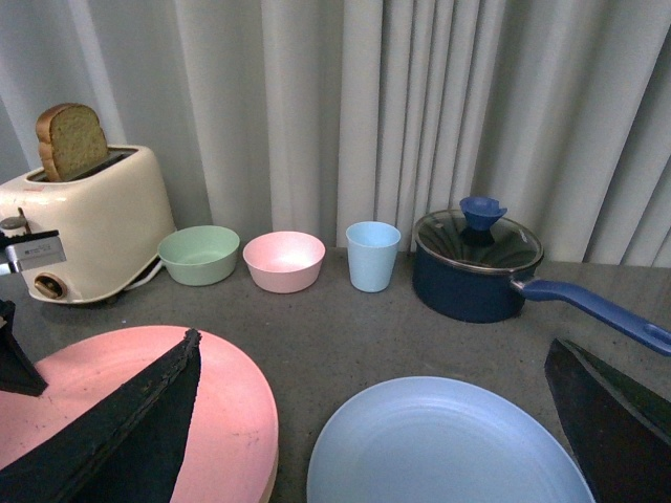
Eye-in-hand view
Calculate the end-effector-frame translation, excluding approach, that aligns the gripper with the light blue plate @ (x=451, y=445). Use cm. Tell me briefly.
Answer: The offset is 9.7 cm right and 26.9 cm down.
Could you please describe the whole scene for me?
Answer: A dark grey table holds large plates in the foreground, with a cream toaster, small pastel containers and a dark blue lidded pan behind them. Bread sticks out of the top of the toaster. Pale grey curtains hang in the background.
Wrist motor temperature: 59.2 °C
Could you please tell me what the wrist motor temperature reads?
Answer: The wrist motor temperature reads 59.2 °C.
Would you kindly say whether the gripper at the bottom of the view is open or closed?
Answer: The gripper is open.
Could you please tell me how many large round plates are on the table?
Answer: Two plates
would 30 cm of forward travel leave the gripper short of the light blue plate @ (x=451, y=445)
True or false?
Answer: false
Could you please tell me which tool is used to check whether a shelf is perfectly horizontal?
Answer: A spirit level
